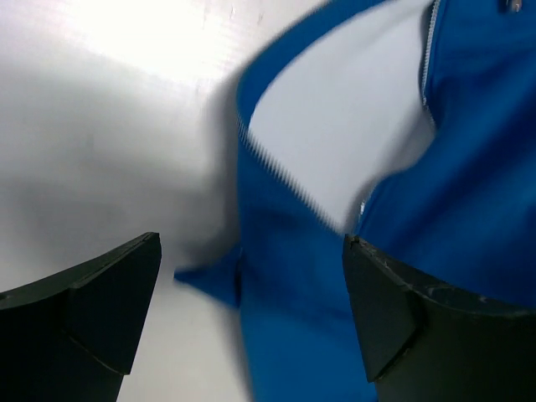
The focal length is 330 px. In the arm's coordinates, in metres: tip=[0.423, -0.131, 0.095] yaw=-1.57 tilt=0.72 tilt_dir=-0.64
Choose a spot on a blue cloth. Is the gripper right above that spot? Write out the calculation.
Blue cloth: at (455, 215)
Spot straight below the gripper: (199, 196)
Offset right in the image ≈ 0.166 m
Offset up in the image ≈ -0.019 m
Image right, in the arm's axes = (cos(yaw), sin(yaw)) = (cos(-1.57), sin(-1.57)) = (0.001, -1.000)
Image up, in the arm's axes = (-sin(yaw), cos(yaw)) = (1.000, 0.001)
Move = offset right × image right + offset up × image up = 0.166 × (0.001, -1.000) + (-0.019) × (1.000, 0.001) = (-0.019, -0.166) m
Goal = tip + move = (0.423, -0.131) + (-0.019, -0.166) = (0.404, -0.297) m
Length of the move = √((-0.019)² + (-0.166)²) = 0.167 m
Lined up (within 0.02 m)? 0.167 ≥ 0.02, so no
